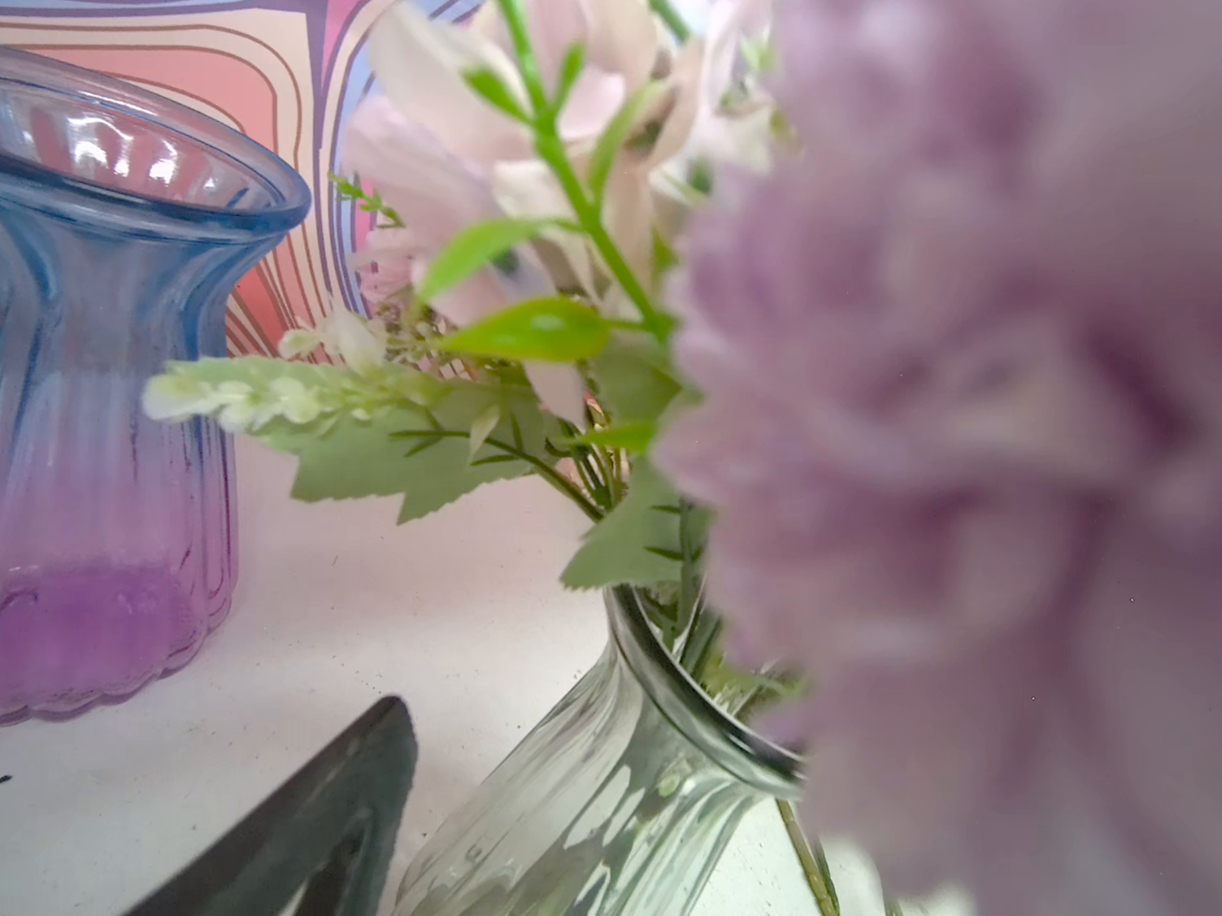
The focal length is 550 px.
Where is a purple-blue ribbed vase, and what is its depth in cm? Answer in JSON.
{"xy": [116, 206], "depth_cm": 14.5}
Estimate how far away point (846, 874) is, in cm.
35.3
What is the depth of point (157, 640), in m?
0.235
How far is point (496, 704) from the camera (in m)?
0.326
